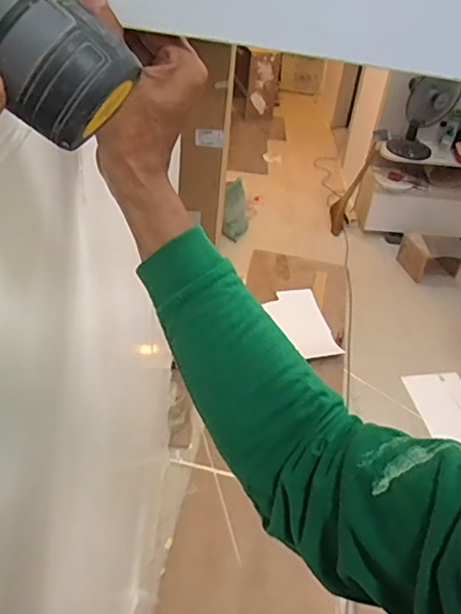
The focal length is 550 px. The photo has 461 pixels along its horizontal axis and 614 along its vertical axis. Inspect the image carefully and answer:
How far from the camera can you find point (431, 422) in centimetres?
269.7

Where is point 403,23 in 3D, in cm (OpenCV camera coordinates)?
(30.9, -50.6, 91.7)

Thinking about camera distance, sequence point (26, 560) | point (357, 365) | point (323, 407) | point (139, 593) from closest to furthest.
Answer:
1. point (323, 407)
2. point (26, 560)
3. point (139, 593)
4. point (357, 365)

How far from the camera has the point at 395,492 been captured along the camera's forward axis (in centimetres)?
33.6

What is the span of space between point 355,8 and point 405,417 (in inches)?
84.66

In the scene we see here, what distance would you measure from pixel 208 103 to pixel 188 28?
2.216ft

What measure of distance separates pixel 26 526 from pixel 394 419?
8.129 ft

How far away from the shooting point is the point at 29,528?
0.462 metres

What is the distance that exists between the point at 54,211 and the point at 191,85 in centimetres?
13.8

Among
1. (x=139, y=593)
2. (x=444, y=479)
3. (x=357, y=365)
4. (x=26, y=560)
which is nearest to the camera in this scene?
(x=444, y=479)

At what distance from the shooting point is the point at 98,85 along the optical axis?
18.9 centimetres

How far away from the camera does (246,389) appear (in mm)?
417

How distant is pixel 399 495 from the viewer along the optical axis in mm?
334

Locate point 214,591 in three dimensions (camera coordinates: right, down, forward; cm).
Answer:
(-5.2, 94.6, 199.5)

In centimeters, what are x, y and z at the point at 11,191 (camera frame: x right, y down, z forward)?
(-12.9, -6.9, 32.2)

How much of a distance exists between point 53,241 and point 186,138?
1.744 m

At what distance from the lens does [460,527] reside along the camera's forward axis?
0.965 ft

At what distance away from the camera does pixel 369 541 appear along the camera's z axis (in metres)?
0.344

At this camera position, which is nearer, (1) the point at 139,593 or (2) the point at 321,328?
(1) the point at 139,593

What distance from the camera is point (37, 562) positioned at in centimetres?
49.2

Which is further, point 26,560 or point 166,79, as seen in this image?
point 26,560

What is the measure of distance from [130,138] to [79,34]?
0.640 feet

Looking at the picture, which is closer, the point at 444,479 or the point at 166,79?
the point at 444,479
